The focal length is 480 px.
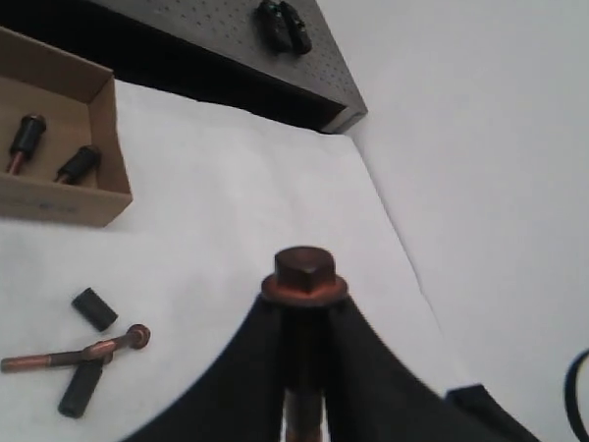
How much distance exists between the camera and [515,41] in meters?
0.74

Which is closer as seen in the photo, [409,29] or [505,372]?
[505,372]

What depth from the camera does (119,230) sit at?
1.545ft

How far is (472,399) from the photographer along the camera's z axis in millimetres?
206

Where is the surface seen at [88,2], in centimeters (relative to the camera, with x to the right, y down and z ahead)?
(-21.8, -23.2, 51.1)

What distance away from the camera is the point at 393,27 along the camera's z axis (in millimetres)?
892

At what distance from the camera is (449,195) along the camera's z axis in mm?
819

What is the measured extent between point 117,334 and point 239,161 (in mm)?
307

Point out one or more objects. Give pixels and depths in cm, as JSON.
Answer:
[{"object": "bolt", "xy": [303, 280], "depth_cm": 10.6}]

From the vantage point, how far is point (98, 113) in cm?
49.3

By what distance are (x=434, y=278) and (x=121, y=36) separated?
24.01 inches

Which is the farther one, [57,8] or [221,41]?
[221,41]

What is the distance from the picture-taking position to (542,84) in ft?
2.34

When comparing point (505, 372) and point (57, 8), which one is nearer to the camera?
point (57, 8)

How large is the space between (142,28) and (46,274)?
31.5 cm

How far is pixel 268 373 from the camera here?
0.08m

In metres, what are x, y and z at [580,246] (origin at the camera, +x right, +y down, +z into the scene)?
(0.400, 0.035, 0.685)

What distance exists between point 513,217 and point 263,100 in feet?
1.41
